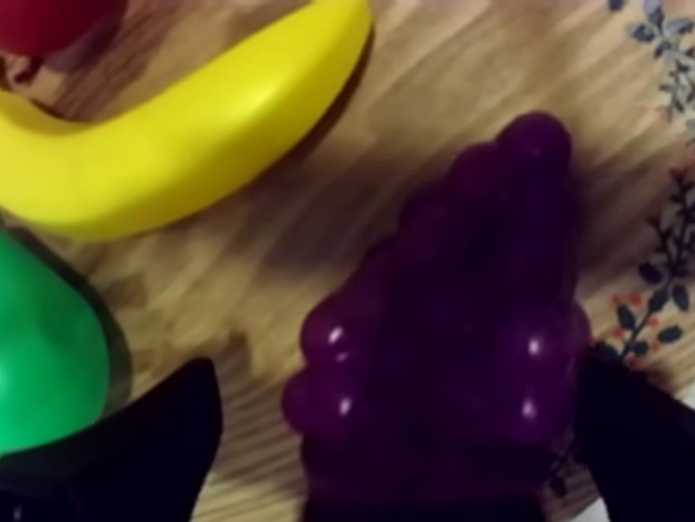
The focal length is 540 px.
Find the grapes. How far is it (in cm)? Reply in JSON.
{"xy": [461, 306], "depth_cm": 11.3}
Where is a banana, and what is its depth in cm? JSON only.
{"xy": [169, 132], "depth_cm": 12.1}
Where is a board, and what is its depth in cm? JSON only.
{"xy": [475, 70], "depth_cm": 14.0}
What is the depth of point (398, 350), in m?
0.116
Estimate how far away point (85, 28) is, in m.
0.136
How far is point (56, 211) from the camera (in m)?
0.130
